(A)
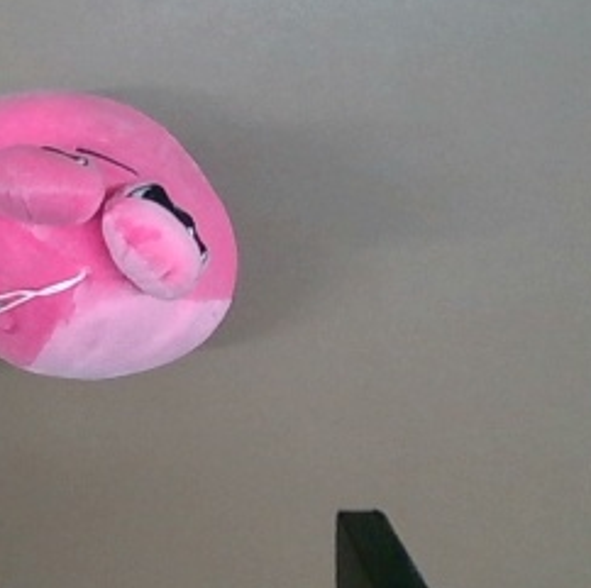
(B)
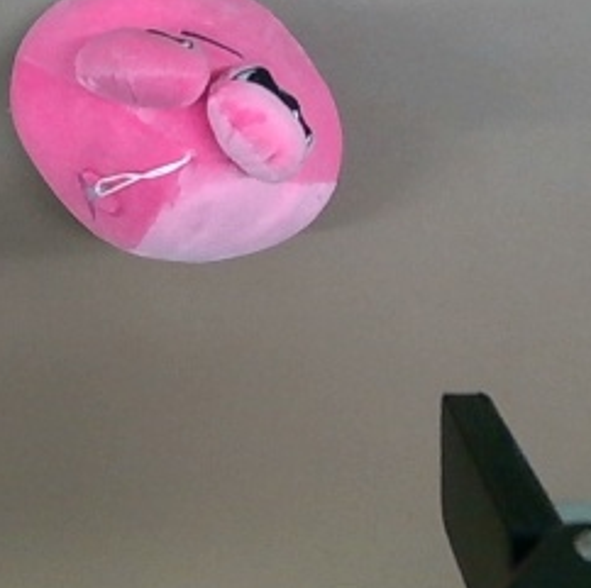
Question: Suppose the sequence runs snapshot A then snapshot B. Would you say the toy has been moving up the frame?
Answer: yes

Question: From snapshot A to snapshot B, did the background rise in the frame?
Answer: yes

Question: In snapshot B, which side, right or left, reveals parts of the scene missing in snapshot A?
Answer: left

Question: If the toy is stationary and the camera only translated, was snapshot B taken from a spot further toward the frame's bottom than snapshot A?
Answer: yes

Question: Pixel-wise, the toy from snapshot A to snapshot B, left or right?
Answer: right

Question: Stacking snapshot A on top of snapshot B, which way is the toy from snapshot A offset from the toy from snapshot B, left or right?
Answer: left

